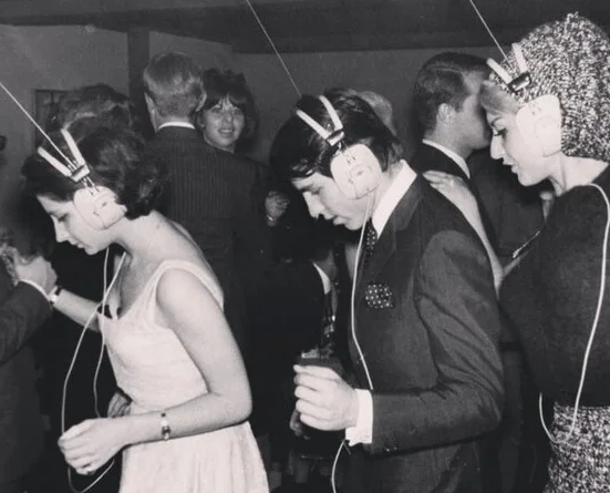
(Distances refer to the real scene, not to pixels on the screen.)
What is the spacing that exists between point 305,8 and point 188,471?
490 cm

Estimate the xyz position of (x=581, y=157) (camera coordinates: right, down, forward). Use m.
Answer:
(0.53, -0.17, 1.51)

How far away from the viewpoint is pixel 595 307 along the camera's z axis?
1.45 metres

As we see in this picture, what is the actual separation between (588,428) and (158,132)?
2.42 meters

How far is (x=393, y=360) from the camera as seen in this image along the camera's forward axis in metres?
1.69

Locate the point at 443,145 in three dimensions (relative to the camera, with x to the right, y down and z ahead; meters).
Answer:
(0.53, -0.39, 3.03)

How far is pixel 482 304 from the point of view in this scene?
155cm

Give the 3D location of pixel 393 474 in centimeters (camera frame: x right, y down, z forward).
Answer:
(19, 49, 172)

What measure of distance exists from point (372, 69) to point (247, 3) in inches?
124

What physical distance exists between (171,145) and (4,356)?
1.39m

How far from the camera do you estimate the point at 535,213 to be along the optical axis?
3.70 m

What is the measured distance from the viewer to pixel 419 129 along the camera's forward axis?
27.4 feet

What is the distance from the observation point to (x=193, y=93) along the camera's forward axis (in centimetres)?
339

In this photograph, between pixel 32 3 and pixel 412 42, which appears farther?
pixel 412 42

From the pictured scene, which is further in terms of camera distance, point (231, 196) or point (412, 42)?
point (412, 42)

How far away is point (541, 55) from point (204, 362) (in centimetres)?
99

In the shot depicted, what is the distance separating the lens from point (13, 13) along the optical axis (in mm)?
6361

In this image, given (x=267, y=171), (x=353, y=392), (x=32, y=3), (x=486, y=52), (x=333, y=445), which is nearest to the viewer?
(x=353, y=392)

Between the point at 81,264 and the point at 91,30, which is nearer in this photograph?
the point at 81,264

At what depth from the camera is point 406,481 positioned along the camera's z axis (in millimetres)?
1704

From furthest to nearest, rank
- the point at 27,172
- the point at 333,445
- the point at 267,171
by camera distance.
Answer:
the point at 267,171
the point at 333,445
the point at 27,172

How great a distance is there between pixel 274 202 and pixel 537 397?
151cm

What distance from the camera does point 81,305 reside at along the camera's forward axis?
8.18 feet
